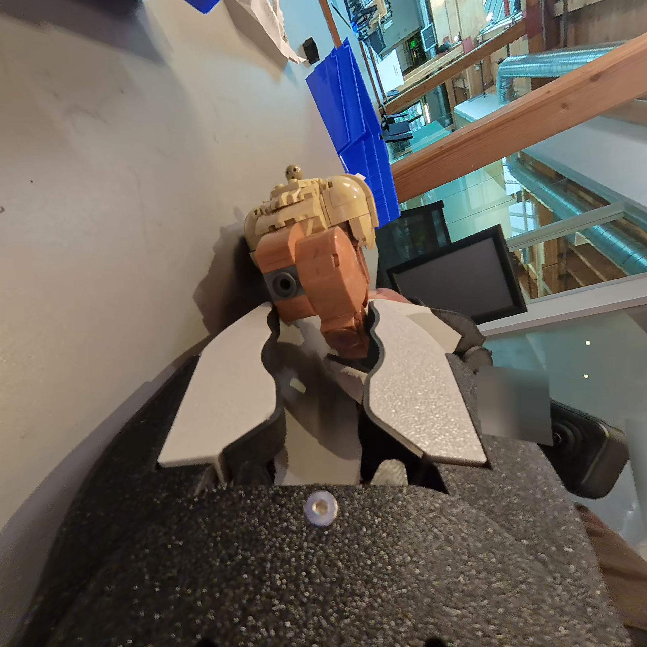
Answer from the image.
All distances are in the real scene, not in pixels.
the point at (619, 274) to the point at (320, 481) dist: 16.1 ft.
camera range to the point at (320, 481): 0.6 ft.
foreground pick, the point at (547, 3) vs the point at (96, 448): The point at (96, 448).
